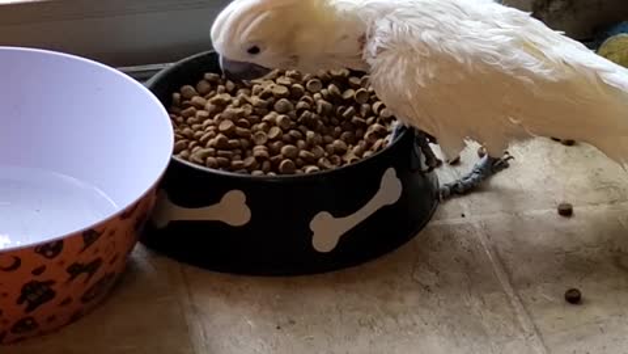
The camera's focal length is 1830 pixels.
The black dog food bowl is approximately 0.26 m in width.
